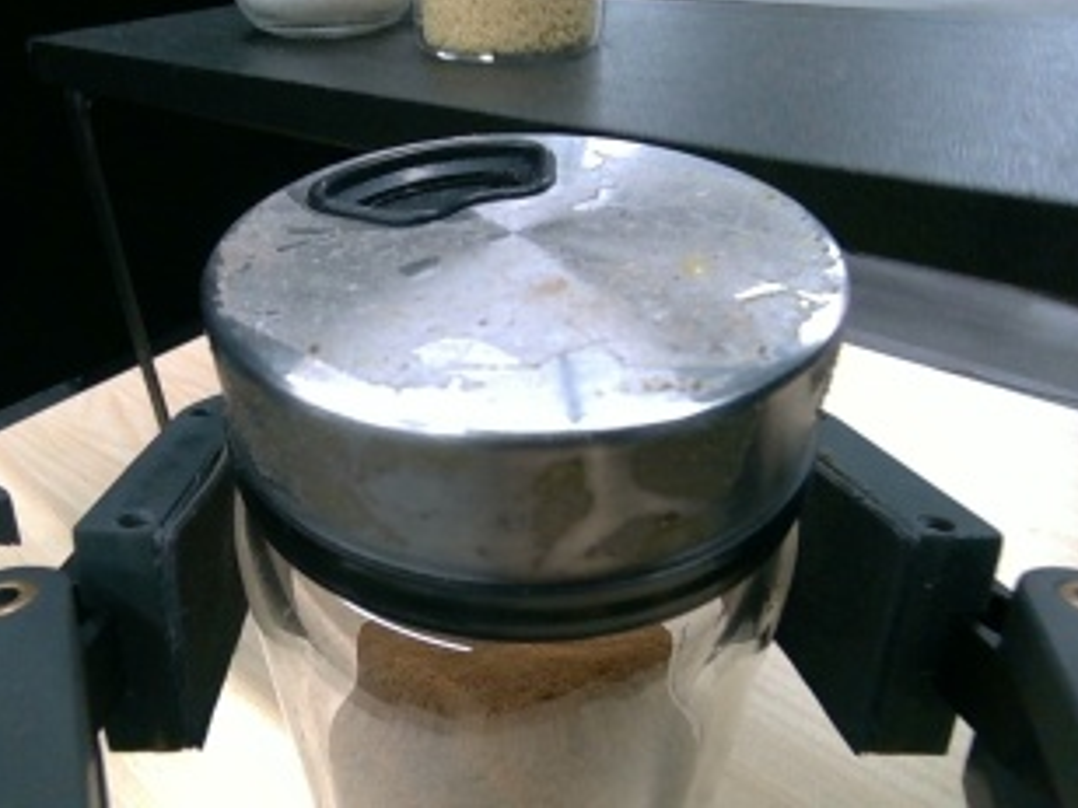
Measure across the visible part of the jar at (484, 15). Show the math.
Actual size ≈ 5.5 cm
Opposite edges: (418, 15), (600, 15)
Size in the image = 600 - 418 = 182 px
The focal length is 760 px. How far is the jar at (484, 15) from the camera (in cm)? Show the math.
Distance from the camera = focal length × actual size / size in the image = 760 × 5.5 / 182 = 23.0 cm
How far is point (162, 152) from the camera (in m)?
1.021
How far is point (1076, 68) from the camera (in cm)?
18.7
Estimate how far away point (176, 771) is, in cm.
27.4
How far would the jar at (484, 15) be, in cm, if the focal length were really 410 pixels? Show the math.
Distance from the camera = focal length × actual size / size in the image = 410 × 5.5 / 182 = 12.4 cm
